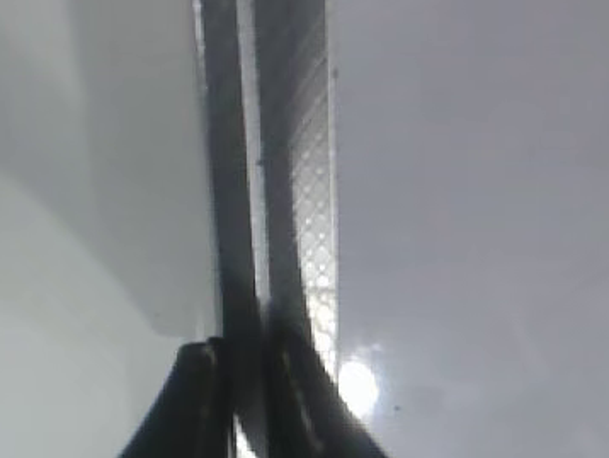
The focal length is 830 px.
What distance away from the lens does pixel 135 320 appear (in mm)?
140

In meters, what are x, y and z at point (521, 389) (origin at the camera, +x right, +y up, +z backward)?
(0.039, -0.029, -0.158)

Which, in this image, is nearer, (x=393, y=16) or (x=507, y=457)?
(x=393, y=16)

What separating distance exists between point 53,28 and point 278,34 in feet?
0.10

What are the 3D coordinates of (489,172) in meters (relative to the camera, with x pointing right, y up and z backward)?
(0.029, 0.009, -0.134)

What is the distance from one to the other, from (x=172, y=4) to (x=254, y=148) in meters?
0.02

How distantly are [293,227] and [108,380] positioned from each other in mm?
46

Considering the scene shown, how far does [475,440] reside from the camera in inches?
6.41

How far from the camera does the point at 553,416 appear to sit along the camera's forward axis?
0.521ft

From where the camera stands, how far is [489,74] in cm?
12.5

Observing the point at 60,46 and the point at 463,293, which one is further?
the point at 463,293

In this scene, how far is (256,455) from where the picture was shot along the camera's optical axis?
139 millimetres

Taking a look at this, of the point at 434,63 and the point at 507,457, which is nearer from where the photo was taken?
the point at 434,63

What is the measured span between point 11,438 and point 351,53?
0.294 feet

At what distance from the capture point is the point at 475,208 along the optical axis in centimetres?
13.8

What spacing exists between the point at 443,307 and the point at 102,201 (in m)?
0.06

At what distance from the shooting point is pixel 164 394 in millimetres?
99

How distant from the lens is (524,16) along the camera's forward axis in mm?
120

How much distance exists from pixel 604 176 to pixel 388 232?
1.33 inches

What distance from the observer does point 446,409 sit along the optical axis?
6.25 inches

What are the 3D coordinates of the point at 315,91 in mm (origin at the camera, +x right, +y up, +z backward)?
(2, 20, -119)
